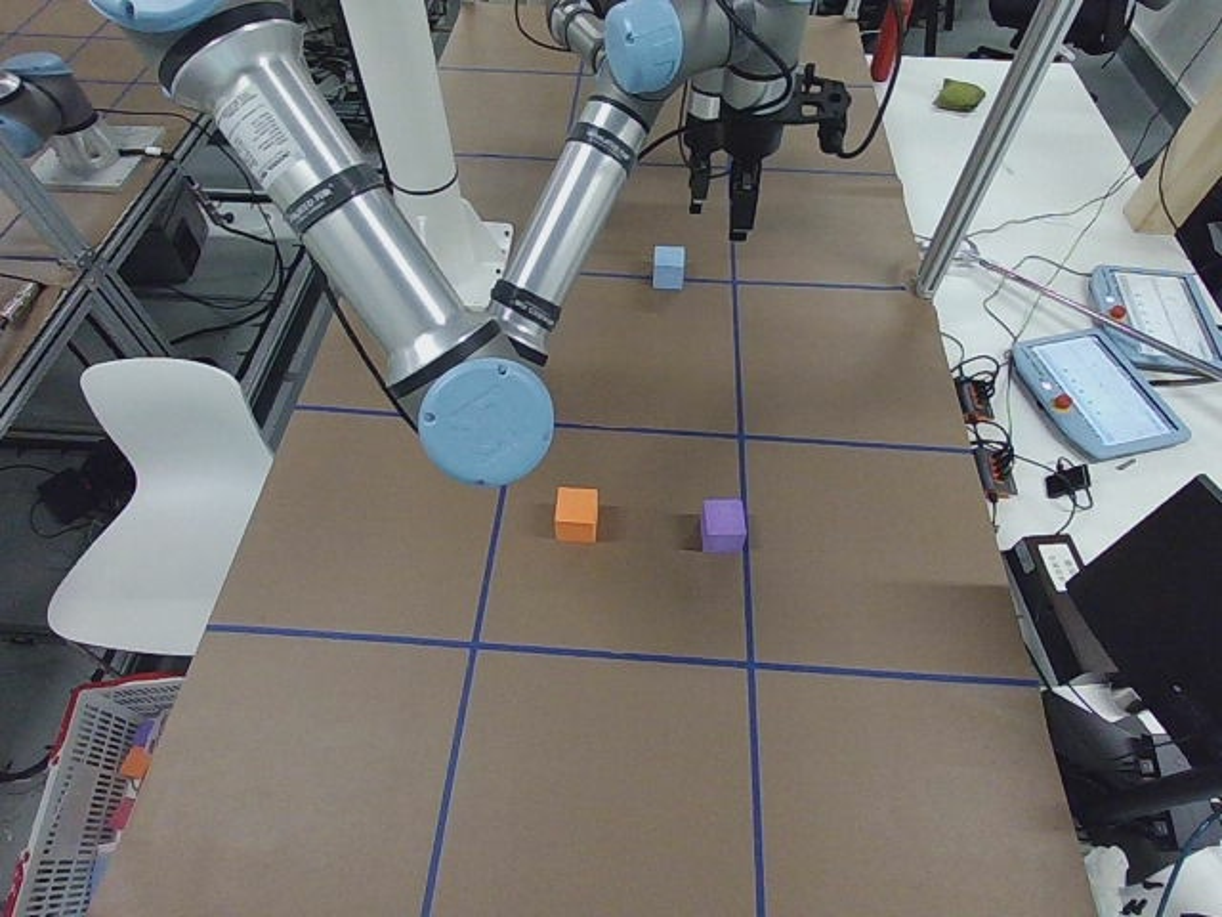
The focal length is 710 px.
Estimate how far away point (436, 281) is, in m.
0.61
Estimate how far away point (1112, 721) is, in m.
1.04
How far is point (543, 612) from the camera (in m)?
1.05
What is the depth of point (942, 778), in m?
0.92
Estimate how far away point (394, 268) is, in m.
0.59
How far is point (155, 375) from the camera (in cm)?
142.5
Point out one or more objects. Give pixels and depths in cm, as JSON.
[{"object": "green bean bag", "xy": [961, 96], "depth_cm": 201.5}, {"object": "white plastic basket", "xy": [107, 732], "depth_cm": 166.0}, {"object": "orange circuit board", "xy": [995, 465], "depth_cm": 127.6}, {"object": "aluminium frame post", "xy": [1047, 29], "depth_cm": 101.4}, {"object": "black monitor", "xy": [1154, 600], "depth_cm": 86.5}]
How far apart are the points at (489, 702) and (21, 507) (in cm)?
179.0
